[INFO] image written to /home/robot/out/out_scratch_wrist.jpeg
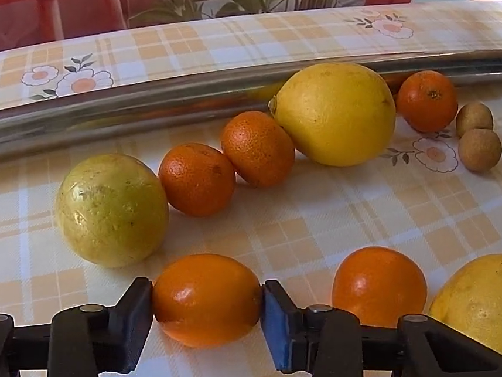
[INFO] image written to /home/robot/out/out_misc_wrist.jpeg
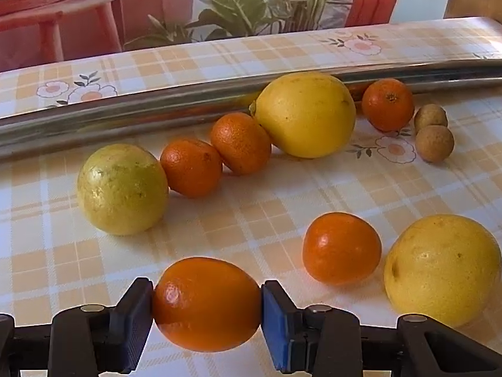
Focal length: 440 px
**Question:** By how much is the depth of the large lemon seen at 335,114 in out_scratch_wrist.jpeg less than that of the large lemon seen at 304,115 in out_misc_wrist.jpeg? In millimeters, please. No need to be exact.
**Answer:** 49mm

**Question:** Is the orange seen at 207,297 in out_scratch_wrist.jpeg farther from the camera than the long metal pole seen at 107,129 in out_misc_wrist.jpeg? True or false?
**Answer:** false

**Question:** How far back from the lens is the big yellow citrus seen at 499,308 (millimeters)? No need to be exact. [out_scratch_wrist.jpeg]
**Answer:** 121mm

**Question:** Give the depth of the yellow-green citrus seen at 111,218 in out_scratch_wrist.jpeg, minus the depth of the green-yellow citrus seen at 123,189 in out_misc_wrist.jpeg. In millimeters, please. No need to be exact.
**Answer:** -44mm

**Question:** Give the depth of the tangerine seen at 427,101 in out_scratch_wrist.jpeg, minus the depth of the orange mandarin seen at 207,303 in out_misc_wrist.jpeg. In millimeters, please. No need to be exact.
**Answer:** 99mm

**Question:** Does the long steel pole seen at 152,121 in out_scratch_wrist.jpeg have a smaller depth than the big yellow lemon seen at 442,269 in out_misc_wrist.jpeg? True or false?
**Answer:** false

